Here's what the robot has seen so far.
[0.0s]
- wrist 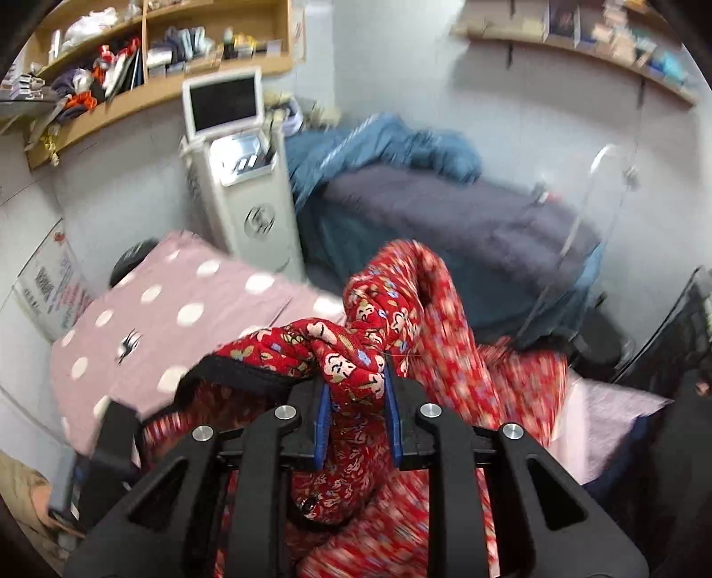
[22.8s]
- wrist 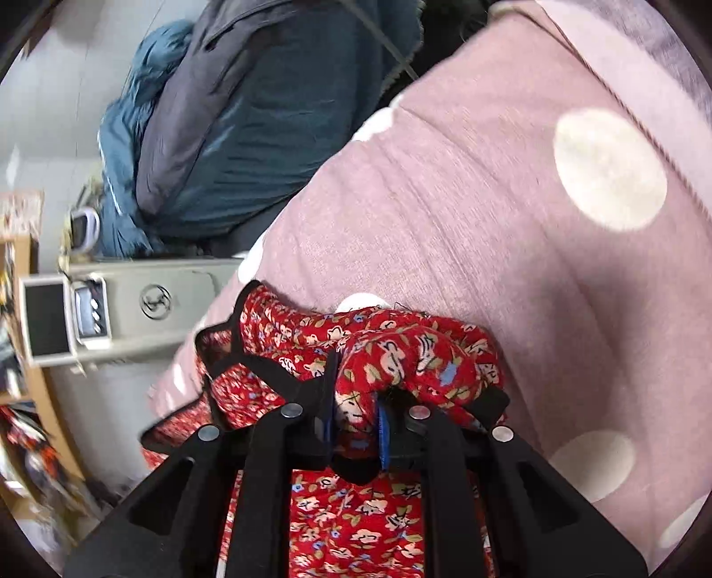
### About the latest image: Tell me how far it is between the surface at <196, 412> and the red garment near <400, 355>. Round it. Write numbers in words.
Thirty-three centimetres.

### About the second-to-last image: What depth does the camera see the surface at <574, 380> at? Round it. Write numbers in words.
Thirty-six centimetres.

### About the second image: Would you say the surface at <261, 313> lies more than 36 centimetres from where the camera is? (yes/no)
No.

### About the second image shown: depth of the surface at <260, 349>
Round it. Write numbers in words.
Twenty-two centimetres.

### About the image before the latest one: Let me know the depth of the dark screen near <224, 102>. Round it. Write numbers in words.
Eighty-one centimetres.

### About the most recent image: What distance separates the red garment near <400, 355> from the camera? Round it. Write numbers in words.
Ten centimetres.

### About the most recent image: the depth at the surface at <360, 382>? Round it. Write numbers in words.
Nine centimetres.

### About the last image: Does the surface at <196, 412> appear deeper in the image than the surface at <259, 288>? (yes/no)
Yes.

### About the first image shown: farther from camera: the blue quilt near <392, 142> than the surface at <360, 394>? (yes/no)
Yes.

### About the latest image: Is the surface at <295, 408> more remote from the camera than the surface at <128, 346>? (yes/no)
No.

